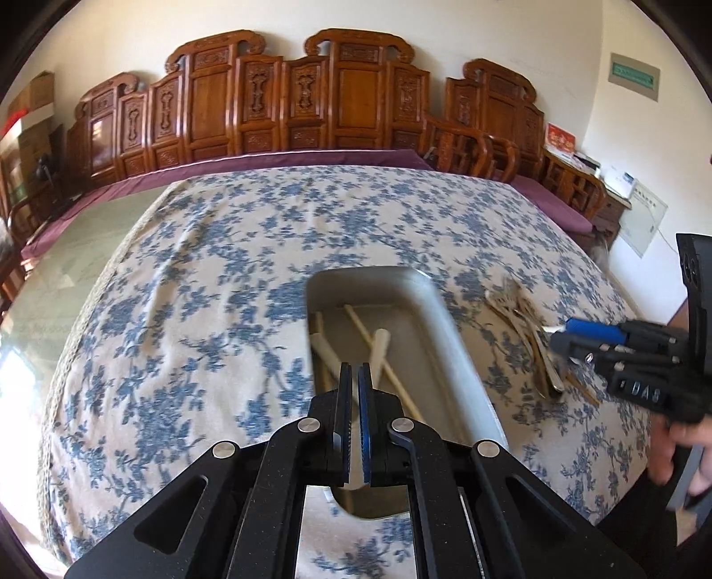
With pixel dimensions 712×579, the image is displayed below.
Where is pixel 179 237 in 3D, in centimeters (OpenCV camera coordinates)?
(-28.9, -10.9, 37.4)

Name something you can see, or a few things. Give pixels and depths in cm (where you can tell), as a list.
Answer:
- grey metal tray [449,338]: 22.5 cm
- bare glass tabletop [67,249]

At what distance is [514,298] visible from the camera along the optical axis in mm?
334

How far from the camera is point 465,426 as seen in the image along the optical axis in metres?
0.20

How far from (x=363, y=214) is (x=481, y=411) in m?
0.37

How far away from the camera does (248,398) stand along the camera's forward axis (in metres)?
0.21

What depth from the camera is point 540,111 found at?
3.496ft

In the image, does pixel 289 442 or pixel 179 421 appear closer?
pixel 289 442

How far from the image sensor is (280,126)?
3.384ft

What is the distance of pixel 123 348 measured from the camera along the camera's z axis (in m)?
0.22

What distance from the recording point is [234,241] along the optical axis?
14.62 inches

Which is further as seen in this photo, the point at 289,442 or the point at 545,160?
the point at 545,160

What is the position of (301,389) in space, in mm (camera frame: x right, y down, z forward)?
(-47, 75, 226)

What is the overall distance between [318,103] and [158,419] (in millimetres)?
1307

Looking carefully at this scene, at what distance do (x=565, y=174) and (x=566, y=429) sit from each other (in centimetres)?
152.1

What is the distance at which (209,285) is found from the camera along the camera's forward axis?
30.4 centimetres

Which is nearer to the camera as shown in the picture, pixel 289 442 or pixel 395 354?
pixel 289 442

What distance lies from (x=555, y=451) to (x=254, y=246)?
44.1 centimetres
